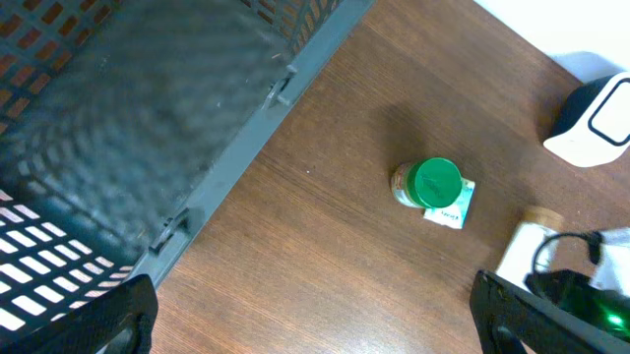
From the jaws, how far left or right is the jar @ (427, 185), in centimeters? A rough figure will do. Right 14 cm.
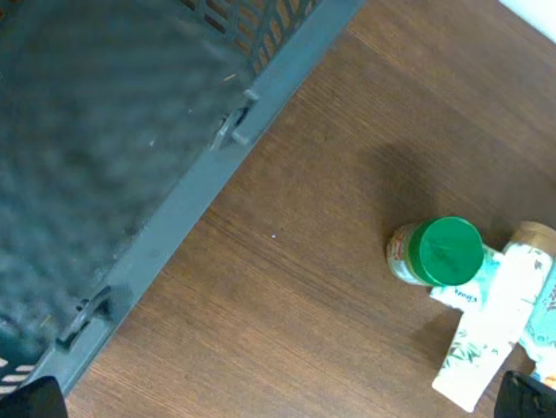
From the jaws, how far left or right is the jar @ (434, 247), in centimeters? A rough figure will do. Right 14 cm.
